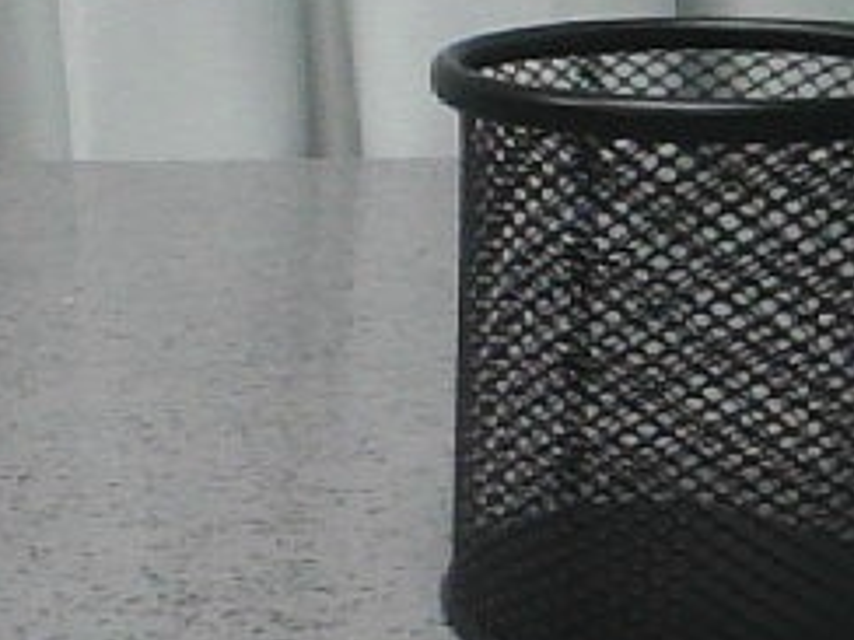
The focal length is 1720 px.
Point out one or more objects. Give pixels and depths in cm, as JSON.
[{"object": "black mesh pen cup", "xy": [708, 344], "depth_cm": 24.9}]
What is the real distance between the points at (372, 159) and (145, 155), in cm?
9.1
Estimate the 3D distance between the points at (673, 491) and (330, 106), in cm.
49.8
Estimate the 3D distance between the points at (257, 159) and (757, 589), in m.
0.45
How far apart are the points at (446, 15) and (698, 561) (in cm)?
44.5
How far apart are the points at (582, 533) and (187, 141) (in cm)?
44.4
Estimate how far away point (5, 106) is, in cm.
71.0
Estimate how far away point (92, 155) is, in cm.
67.8
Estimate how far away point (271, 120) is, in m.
0.67
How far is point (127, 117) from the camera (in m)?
0.67
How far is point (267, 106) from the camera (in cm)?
66.9
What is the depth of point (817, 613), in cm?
26.6
